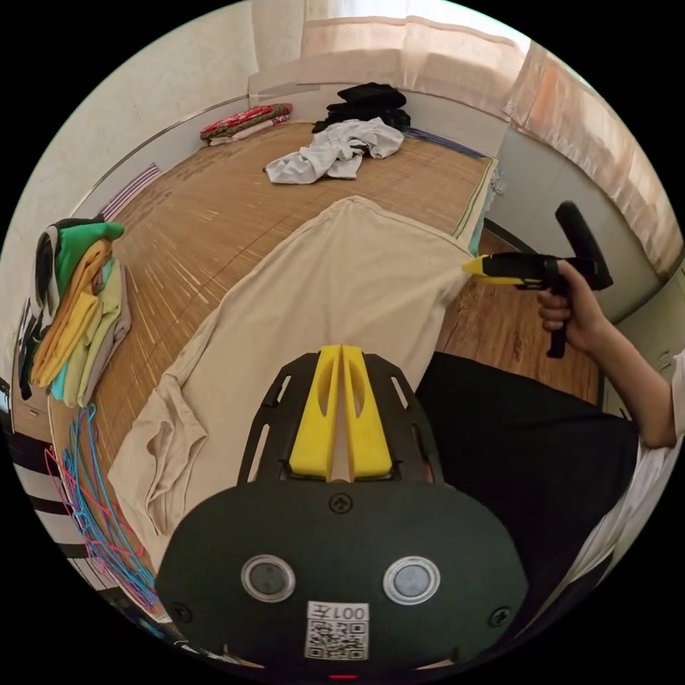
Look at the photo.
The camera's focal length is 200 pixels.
Tell me whether the spot at x=490, y=315 is closer to the camera than the spot at x=229, y=296.
no
What's the depth to the spot at x=231, y=252? A rough figure will do.
31 centimeters
The spot at x=414, y=463: less than 10 centimeters from camera?
yes
Given the spot at x=504, y=324 and the spot at x=379, y=431, return the one farther from the camera.
the spot at x=504, y=324
Report the depth value at the spot at x=479, y=290. A rough figure will do.
99 centimeters
